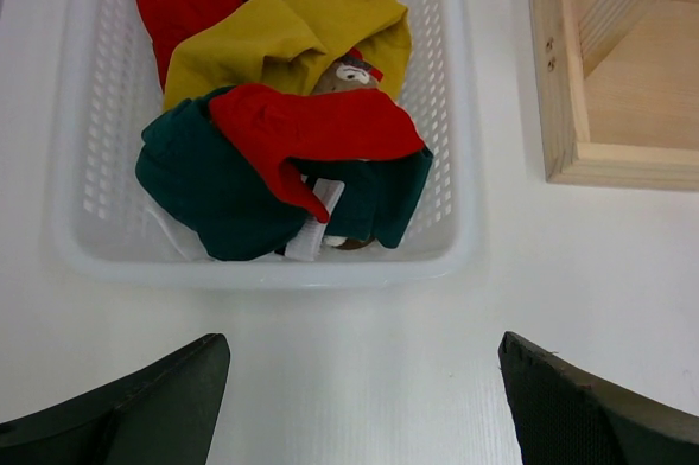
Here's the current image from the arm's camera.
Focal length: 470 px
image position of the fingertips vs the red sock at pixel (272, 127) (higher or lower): lower
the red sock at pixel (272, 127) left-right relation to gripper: left
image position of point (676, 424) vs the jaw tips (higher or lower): lower
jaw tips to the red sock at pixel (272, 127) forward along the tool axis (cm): 16.1
